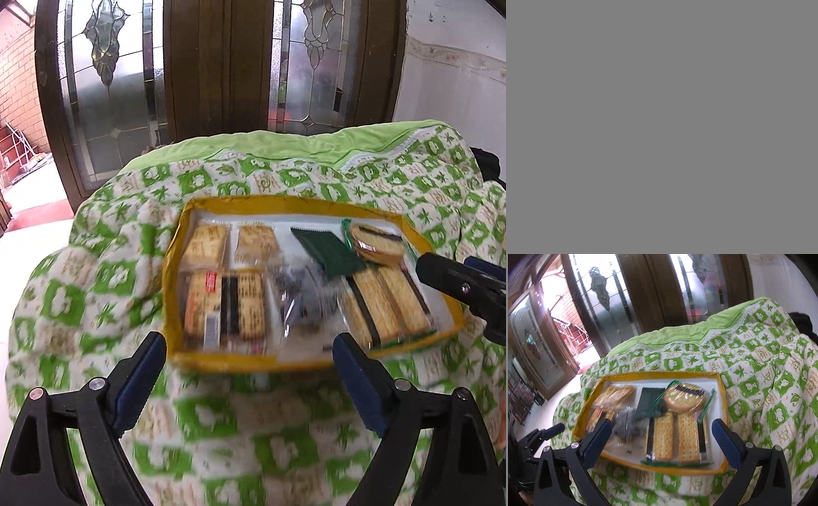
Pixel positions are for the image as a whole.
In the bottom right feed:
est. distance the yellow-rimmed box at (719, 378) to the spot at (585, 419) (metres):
0.311
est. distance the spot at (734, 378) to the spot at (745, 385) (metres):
0.028
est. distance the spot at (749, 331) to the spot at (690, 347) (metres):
0.197
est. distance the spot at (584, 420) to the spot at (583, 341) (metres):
3.995
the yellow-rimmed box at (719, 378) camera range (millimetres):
214
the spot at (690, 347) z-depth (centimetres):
35.7
